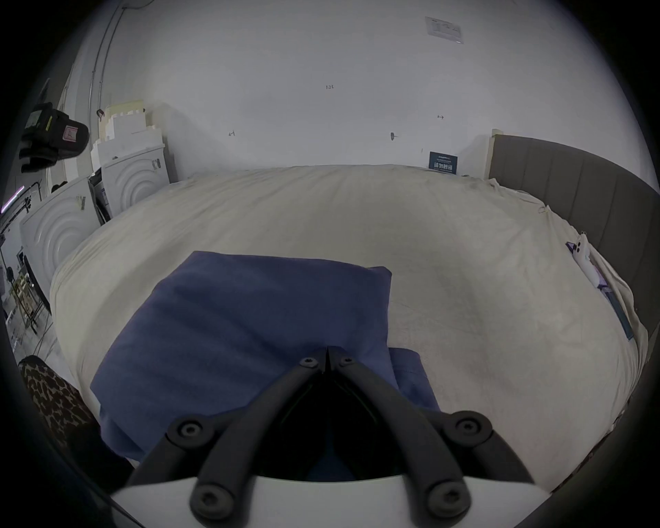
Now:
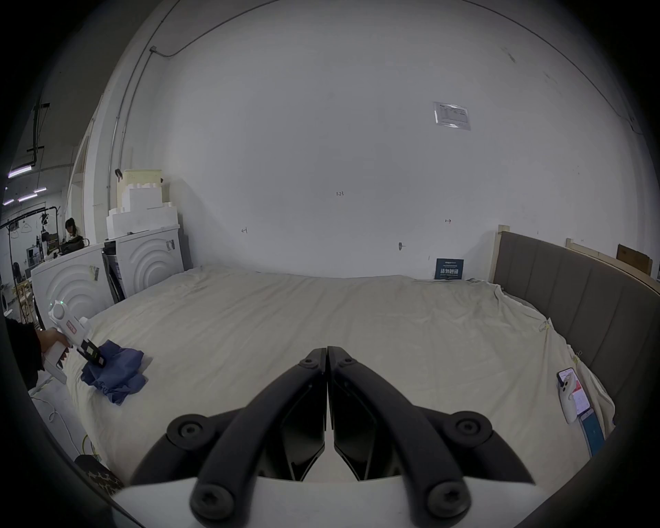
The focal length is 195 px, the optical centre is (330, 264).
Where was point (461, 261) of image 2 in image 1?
[455, 158]
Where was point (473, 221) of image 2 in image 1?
[466, 122]
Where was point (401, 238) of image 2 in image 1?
[393, 130]
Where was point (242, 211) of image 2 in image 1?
[229, 115]
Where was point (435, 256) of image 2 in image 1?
[428, 150]
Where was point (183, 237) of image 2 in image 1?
[168, 156]
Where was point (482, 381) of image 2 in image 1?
[491, 218]
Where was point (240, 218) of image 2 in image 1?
[227, 122]
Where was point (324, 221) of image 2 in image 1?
[314, 113]
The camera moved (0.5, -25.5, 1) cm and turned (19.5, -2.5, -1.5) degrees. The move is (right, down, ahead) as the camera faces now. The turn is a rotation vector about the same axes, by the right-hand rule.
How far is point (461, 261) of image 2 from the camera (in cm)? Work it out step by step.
Match in image 1: (455, 158)
Lens distortion: too large to triangulate
Estimated depth ≈ 97.2 cm
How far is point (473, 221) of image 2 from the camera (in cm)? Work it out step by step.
Match in image 1: (466, 122)
Lens distortion: too large to triangulate
Estimated depth ≈ 89.9 cm
